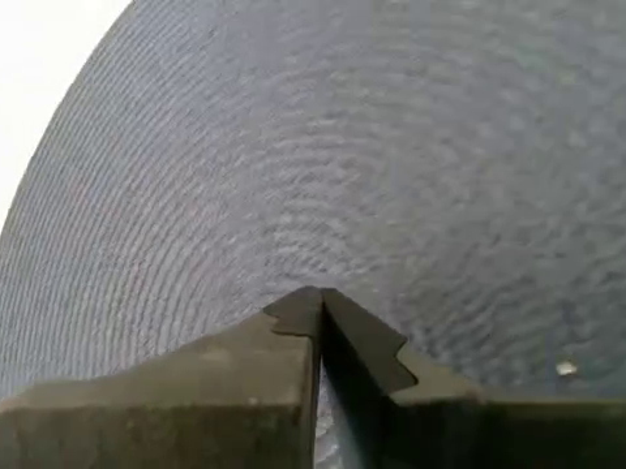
(1) Which is at less depth: point (386,95) or point (29,207)?
Solution: point (386,95)
(2) Which of these two is further from the camera: point (462,254), point (313,345)?
Solution: point (462,254)
(3) depth check: point (364,150) vs point (613,274), which is farther
Solution: point (364,150)
